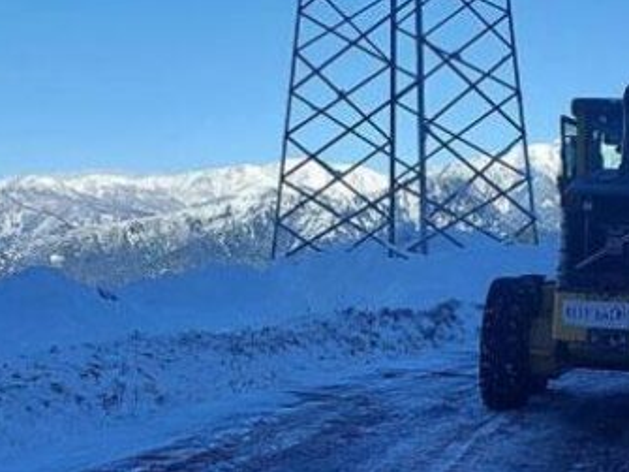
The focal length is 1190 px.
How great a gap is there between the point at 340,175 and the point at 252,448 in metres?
16.7

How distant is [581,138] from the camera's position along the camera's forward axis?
37.2 feet

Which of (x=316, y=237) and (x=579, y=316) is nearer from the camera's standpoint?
(x=579, y=316)

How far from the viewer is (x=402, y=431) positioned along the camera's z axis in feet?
29.9

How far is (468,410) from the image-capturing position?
33.5ft

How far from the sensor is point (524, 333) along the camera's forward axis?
33.6 feet

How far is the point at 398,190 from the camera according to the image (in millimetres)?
24162

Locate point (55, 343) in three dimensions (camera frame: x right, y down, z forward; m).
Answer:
(-3.03, 1.25, 13.80)

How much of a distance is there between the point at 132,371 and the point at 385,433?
3.15 meters

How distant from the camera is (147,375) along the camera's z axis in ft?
36.8

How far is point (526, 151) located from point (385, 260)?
513 centimetres

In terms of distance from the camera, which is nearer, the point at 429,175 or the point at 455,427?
the point at 455,427

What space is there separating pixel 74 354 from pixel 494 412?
14.1 feet

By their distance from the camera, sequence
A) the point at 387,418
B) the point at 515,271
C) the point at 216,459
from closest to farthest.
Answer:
1. the point at 216,459
2. the point at 387,418
3. the point at 515,271

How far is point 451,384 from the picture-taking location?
11894 mm

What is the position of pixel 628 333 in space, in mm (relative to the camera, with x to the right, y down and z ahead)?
(2564, 805, 9911)

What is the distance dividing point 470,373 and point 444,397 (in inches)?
76.0

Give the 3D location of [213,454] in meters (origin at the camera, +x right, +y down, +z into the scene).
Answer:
(-0.70, 1.51, 8.19)

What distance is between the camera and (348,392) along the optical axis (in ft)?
37.1

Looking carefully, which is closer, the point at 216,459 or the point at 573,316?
the point at 216,459

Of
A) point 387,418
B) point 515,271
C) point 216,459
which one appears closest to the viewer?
point 216,459

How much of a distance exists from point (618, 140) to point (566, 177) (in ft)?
1.94

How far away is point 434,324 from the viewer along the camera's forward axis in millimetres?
16507
